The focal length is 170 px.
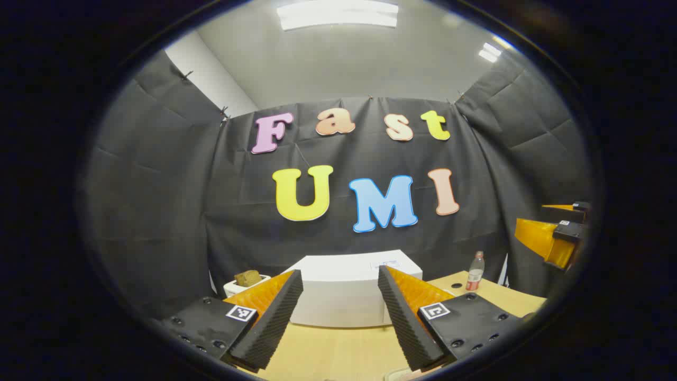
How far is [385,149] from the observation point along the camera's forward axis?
38.85 inches

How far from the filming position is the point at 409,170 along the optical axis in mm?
945

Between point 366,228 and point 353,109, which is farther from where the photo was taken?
point 353,109

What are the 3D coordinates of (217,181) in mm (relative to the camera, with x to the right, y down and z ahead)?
(-799, -100, 909)

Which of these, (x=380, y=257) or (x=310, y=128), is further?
(x=310, y=128)

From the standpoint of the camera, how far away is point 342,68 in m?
1.731

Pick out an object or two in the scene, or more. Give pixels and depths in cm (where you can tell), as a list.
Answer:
- white microwave (344, 296): 41.2 cm
- red label (472, 286)

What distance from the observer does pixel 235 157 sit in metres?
0.995

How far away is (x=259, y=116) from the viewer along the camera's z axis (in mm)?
1133

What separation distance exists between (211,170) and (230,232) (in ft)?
1.679

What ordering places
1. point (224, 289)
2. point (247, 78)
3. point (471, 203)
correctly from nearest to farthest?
point (224, 289) < point (471, 203) < point (247, 78)

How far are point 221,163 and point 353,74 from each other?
2173mm

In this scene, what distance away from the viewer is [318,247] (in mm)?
862

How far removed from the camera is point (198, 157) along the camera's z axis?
81.4 cm

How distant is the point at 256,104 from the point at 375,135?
248.2 centimetres

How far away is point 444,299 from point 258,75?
2914mm

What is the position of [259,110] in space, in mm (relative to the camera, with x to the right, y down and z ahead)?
(-659, -802, 1156)

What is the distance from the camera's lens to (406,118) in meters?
1.046
